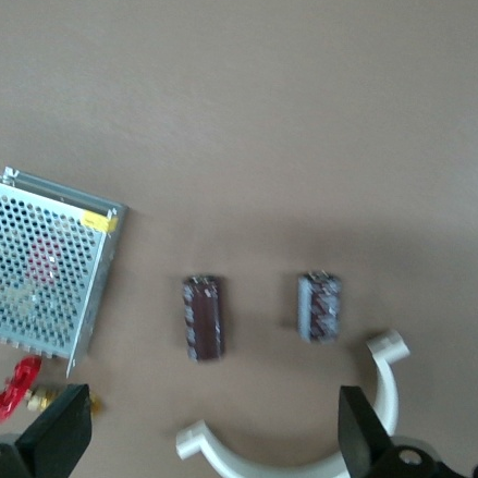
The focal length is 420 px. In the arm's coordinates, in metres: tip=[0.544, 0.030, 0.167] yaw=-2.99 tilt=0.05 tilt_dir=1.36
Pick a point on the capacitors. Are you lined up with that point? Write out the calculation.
Capacitors: pixel (205, 316)
Going straight down, the gripper lands at: (232, 297)
Gap right in the image ≈ -0.019 m
Gap up in the image ≈ -0.008 m
Image right, in the arm's axes = (cos(yaw), sin(yaw)) = (cos(-2.99), sin(-2.99)) = (-0.989, -0.151)
Image up, in the arm's axes = (-sin(yaw), cos(yaw)) = (0.151, -0.989)
Move = gap right · image right + gap up · image up = -0.019 · (-0.989, -0.151) + (-0.008) · (0.151, -0.989) = (0.018, 0.011) m
New position = tip + move = (0.544, 0.030) + (0.018, 0.011) = (0.562, 0.041) m
Length of the move = √(0.018² + 0.011²) = 0.021 m
Lined up (within 0.02 m)? 0.021 ≥ 0.02, so no
